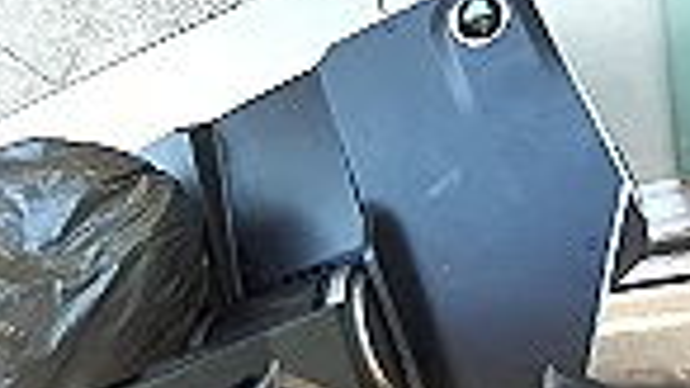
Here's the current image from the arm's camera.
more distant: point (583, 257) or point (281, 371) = point (583, 257)
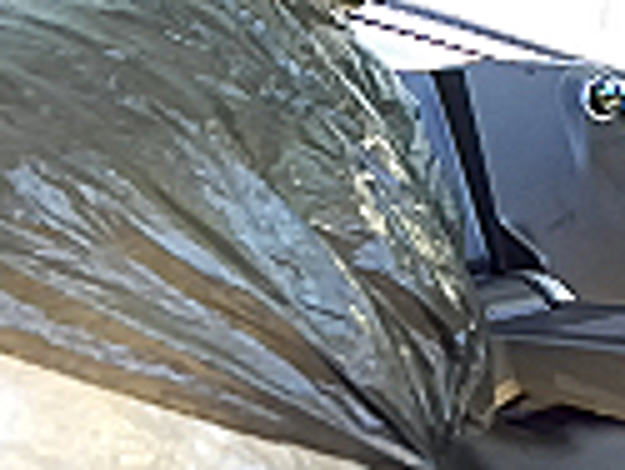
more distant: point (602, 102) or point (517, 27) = point (517, 27)
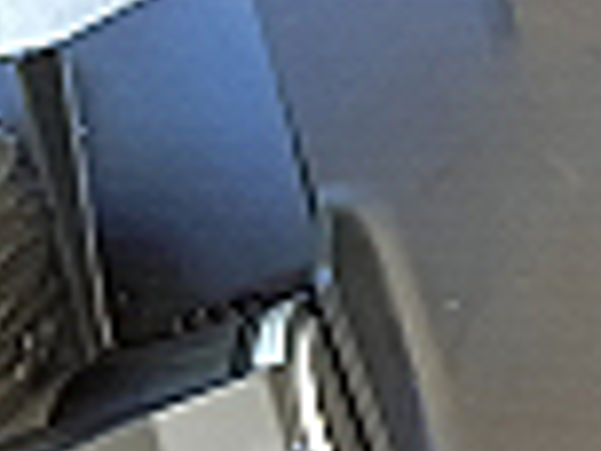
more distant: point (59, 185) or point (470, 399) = point (59, 185)
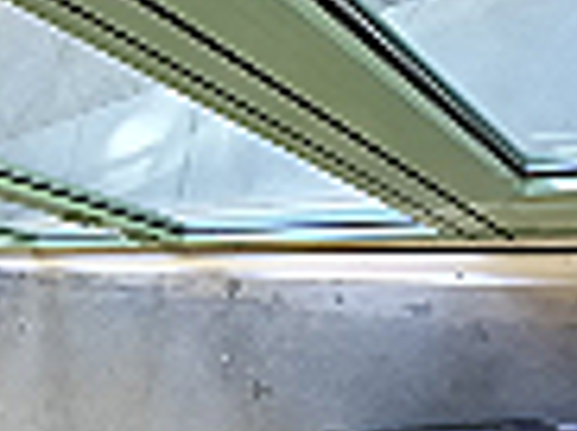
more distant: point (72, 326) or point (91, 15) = point (72, 326)
